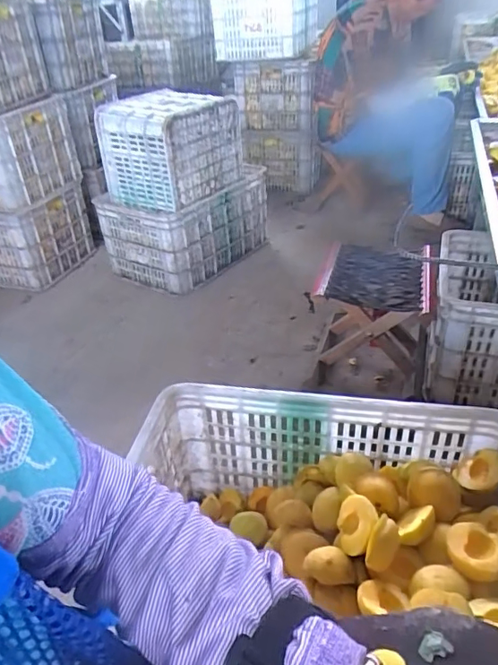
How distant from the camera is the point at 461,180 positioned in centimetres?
188.7

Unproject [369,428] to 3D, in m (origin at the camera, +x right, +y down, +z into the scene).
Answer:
(0.182, 0.145, 0.755)

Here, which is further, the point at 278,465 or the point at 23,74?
the point at 23,74

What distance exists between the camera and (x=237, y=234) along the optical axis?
169.9cm

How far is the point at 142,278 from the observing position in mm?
1643

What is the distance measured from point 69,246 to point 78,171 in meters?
0.263

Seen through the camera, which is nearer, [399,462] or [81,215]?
[399,462]

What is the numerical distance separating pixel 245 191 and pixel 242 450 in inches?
42.22

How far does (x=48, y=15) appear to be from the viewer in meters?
1.566

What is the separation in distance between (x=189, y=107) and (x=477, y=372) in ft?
3.492

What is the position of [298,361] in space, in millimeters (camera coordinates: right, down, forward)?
(128, 75, 1288)

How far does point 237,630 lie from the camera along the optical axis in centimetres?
25.8

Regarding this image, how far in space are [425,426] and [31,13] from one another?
165.2 centimetres

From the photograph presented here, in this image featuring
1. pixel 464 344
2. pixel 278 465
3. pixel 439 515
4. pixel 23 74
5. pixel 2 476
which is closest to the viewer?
pixel 2 476

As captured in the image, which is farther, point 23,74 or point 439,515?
point 23,74

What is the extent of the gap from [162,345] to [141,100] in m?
0.724

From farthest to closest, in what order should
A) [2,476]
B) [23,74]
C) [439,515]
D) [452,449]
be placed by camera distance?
[23,74] > [452,449] > [439,515] > [2,476]

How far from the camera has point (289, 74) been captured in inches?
80.94

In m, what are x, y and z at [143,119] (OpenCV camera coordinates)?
(-0.291, -0.588, 1.380)

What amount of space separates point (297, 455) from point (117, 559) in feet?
1.855

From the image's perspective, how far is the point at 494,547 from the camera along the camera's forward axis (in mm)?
575

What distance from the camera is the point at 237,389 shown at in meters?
0.780

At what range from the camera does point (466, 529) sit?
605 millimetres
